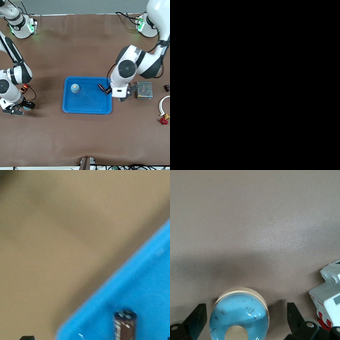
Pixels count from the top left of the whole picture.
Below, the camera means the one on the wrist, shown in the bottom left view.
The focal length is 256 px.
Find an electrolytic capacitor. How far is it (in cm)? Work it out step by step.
Pixel: (125, 336)
Edges: (114, 337), (135, 337)
Apparent size = 135 - 114 = 21 px
Actual size ≈ 2.5 cm
Depth = focal length * actual size / apparent size = 256 * 2.5 / 21 = 30.5 cm
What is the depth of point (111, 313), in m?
0.325
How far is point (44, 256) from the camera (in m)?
0.320
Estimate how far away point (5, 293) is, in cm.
33.8
